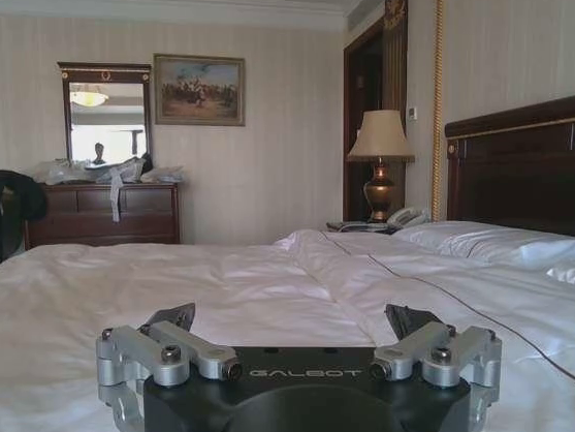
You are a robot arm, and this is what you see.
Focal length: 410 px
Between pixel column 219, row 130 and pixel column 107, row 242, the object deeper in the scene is pixel column 219, row 130.
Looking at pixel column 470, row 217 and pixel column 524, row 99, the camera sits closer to pixel column 524, row 99.
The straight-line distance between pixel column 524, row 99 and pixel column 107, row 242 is 2.89 m.
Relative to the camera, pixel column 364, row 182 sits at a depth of 3.91 m.
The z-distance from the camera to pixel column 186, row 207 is 3.73 m.
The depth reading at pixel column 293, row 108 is 3.87 m.
